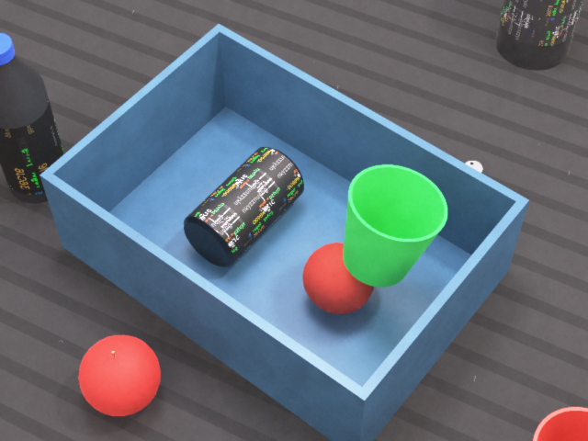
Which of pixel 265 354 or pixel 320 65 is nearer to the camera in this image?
pixel 265 354

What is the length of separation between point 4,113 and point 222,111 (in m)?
0.273

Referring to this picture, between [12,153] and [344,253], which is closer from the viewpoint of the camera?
[344,253]

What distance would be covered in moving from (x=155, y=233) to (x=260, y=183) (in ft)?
0.425

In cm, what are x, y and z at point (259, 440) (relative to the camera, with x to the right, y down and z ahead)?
(-3.2, 20.2, 96.8)

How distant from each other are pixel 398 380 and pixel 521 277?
0.219 meters

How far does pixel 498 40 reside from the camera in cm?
125.1

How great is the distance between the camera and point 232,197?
41.15 inches

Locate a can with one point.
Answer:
[243, 207]

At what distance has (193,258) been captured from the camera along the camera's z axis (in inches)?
42.62

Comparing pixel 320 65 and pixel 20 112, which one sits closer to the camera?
pixel 20 112

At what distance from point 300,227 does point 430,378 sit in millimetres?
214

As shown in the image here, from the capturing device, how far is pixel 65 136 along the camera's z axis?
118.3 cm

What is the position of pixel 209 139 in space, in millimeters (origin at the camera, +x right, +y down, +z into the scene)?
(-95, -91, 1176)

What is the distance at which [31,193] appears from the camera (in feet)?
3.655

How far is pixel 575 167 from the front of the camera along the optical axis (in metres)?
1.154

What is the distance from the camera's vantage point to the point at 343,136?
109.1 centimetres

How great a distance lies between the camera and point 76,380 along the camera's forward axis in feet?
3.295
